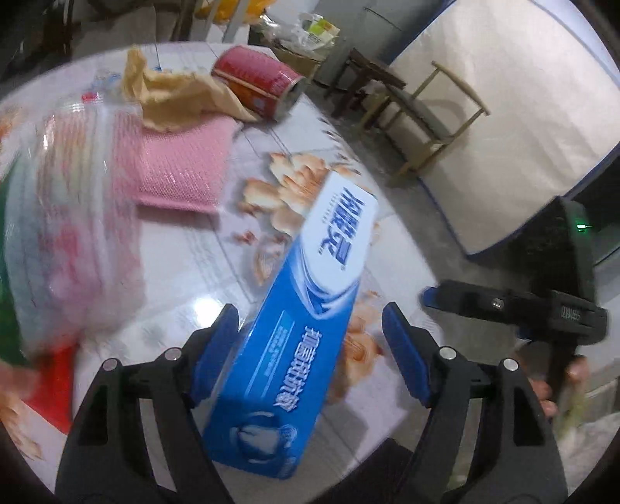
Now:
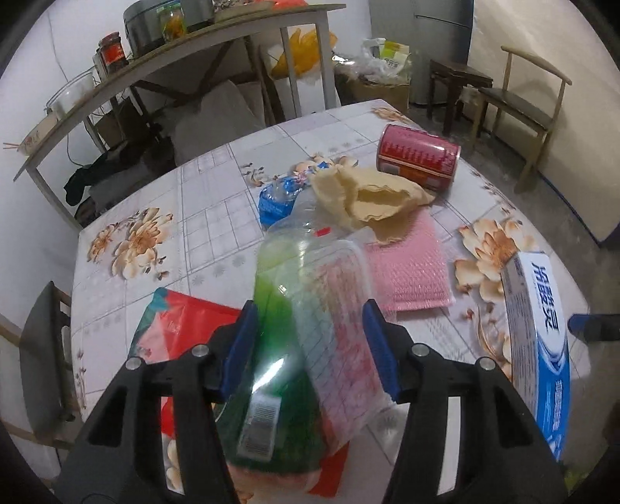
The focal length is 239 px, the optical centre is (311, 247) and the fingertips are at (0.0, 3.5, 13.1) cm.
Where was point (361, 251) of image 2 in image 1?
[108, 115]
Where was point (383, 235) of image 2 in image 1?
[159, 121]
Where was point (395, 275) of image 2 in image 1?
[155, 163]
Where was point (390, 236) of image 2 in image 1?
[168, 124]
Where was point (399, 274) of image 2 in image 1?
[160, 164]
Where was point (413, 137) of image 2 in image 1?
[255, 58]
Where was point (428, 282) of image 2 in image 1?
[194, 177]
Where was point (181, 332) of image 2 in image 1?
out of view
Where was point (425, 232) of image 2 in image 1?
[214, 134]
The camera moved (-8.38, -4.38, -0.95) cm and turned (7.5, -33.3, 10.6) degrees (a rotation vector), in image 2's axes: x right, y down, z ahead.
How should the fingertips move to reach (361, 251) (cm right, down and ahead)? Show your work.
Same point in image 1: (108, 115)
Lens distortion: too large to triangulate
Estimated depth ≈ 13.9 cm
Right of the camera = (x - centre x) * depth / focal length = (361 - 311) * 13.9 / 239 = 2.9 cm
Down from the camera = (y - centre y) * depth / focal length = (251 - 247) * 13.9 / 239 = 0.2 cm
Offset = (right, down, depth) - fingertips = (2.9, 0.2, 13.9) - (0.0, 3.5, 13.1) = (2.9, -3.3, 0.8) cm
Is that point where the fingertips would close? no
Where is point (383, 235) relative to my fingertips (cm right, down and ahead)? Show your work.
Same point in image 1: (159, 121)
Lens distortion: too large to triangulate
Estimated depth ≈ 17.7 cm
Right of the camera ≈ 5.5 cm
Down from the camera ≈ -0.9 cm
Offset = (right, down, depth) - fingertips = (5.5, -0.9, 17.7) - (0.0, 3.5, 13.1) = (5.5, -4.4, 4.6) cm
Is that point where the fingertips would close? no
